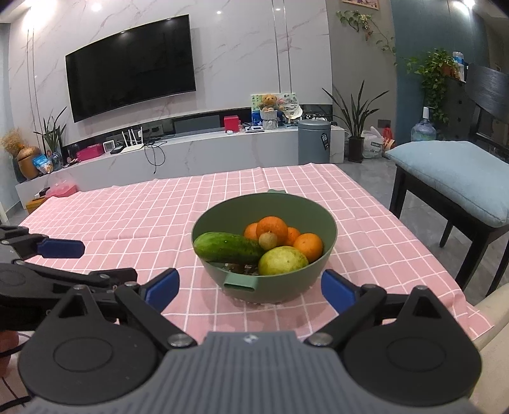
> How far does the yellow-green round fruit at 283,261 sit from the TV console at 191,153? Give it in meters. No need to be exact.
1.69
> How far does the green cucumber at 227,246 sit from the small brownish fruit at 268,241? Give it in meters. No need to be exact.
0.07
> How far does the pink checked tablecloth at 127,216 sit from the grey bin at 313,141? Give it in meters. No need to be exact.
1.40
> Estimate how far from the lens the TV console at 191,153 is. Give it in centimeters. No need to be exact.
179
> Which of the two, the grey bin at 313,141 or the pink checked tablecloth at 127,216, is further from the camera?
grey bin
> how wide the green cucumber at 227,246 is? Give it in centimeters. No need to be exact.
3
